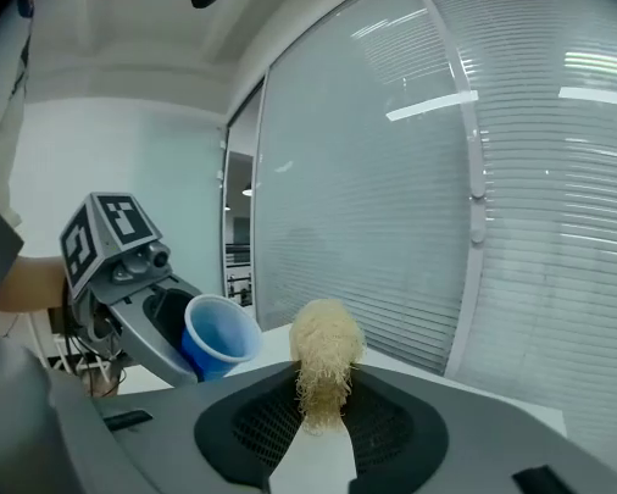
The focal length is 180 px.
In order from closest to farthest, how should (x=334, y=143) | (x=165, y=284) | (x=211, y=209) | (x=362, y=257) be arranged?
(x=165, y=284) < (x=362, y=257) < (x=334, y=143) < (x=211, y=209)

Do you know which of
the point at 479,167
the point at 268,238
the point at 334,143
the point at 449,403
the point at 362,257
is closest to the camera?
the point at 449,403

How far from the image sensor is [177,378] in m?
0.10

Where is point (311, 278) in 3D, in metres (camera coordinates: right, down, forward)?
(0.011, 0.123, 0.707)

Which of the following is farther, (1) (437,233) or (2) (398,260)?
(2) (398,260)

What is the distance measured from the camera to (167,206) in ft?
4.90

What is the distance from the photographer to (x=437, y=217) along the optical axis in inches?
14.10

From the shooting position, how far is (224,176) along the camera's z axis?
6.031 feet

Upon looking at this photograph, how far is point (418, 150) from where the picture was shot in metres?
0.39

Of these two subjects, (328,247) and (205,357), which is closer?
(205,357)

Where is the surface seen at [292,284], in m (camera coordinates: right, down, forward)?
(-0.075, 0.168, 0.812)

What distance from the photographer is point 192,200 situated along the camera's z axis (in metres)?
1.64

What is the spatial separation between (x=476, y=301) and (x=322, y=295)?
1.597 feet

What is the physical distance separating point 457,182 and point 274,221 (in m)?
0.77

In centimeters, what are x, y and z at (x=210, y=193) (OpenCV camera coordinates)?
(-98.4, -54.7, 175.1)

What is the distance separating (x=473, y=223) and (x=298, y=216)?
0.61 meters

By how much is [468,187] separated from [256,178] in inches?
42.12

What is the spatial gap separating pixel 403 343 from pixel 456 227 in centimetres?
32.4

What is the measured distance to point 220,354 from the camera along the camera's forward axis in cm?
11.5

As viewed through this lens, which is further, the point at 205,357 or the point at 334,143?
the point at 334,143

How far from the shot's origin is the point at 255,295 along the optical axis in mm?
1132

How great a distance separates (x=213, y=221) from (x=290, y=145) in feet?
4.29

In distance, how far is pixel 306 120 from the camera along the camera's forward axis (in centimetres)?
73.1
